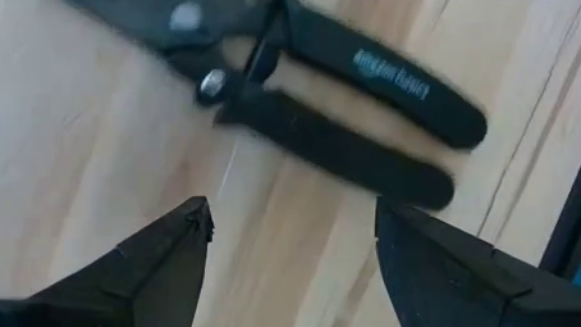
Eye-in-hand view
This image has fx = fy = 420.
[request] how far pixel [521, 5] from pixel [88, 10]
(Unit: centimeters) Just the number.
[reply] 15.8
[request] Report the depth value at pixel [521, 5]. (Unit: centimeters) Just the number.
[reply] 16.4
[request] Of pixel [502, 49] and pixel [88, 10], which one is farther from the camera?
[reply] pixel [502, 49]
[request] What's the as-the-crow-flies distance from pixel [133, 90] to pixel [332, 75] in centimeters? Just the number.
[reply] 6.7
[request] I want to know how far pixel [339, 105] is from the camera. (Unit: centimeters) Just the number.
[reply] 15.1
